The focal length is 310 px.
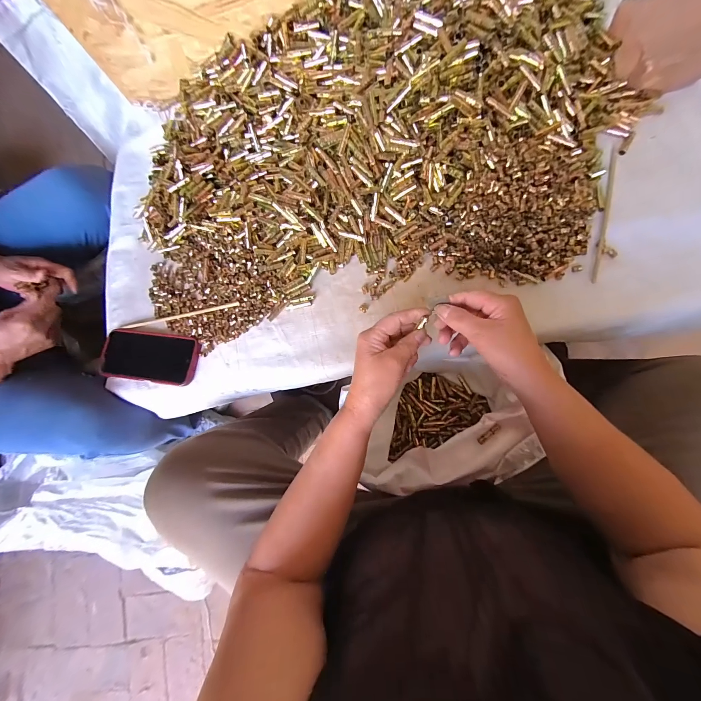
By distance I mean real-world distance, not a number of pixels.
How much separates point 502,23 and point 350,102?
202mm

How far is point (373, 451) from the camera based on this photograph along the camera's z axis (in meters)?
0.492

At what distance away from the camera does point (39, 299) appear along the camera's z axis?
19.79 inches

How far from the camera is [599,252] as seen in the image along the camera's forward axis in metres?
0.437

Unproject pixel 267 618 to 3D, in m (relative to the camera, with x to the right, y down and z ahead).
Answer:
(-0.070, 0.228, 0.265)

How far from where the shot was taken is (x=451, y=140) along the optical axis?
408 millimetres

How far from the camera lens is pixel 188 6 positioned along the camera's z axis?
0.443 m

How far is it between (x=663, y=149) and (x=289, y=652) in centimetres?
74.0

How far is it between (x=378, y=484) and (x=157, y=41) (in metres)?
0.754

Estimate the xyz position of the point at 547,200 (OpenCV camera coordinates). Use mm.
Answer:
(266, -203, 419)

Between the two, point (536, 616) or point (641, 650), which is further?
point (536, 616)

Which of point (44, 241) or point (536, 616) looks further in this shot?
point (44, 241)

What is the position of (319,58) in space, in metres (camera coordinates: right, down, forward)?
(-0.046, -0.440, 0.469)

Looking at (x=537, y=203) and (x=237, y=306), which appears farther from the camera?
(x=237, y=306)

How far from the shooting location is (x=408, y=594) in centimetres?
26.3

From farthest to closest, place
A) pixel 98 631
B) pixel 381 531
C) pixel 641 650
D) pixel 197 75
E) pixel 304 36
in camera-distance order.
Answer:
pixel 98 631
pixel 197 75
pixel 304 36
pixel 381 531
pixel 641 650

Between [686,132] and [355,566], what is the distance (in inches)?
28.38

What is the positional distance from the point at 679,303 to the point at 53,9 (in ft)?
3.047

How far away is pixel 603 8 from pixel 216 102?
0.606 m

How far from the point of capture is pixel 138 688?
76.8 centimetres

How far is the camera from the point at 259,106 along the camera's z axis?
0.505 meters

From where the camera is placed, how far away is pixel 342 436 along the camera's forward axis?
339 millimetres

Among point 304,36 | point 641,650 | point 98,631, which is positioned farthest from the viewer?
point 98,631
